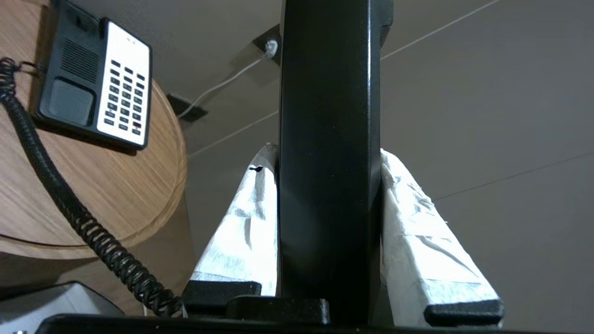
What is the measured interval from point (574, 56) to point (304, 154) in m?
1.015

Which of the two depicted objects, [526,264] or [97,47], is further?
[526,264]

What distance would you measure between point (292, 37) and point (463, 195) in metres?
0.885

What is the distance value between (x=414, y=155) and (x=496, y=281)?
40.7cm

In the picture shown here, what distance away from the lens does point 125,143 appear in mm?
483

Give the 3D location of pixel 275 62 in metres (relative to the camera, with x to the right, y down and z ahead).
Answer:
(-0.070, -0.331, 0.917)

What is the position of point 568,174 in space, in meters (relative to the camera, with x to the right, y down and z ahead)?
(0.669, 0.009, 0.739)

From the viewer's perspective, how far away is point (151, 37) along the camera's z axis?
27.67 inches

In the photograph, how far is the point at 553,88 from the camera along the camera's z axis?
2.574 feet

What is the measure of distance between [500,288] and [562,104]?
19.72 inches

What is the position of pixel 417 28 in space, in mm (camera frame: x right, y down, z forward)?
(372, -444, 931)

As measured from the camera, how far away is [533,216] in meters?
0.762

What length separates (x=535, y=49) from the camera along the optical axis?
82.2 cm

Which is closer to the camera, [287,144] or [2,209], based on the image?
[287,144]

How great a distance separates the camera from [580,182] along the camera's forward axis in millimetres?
732

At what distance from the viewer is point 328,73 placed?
11.3 centimetres

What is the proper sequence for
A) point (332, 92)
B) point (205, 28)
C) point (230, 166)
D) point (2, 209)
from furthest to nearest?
point (230, 166) > point (205, 28) > point (2, 209) > point (332, 92)

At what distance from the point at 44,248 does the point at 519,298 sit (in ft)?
3.226

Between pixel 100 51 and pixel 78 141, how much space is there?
15.5cm

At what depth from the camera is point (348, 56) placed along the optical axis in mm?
112

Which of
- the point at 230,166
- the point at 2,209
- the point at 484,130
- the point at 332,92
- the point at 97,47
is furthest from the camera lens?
the point at 230,166

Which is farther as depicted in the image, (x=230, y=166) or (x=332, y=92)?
(x=230, y=166)

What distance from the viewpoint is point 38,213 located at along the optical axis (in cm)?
36.8
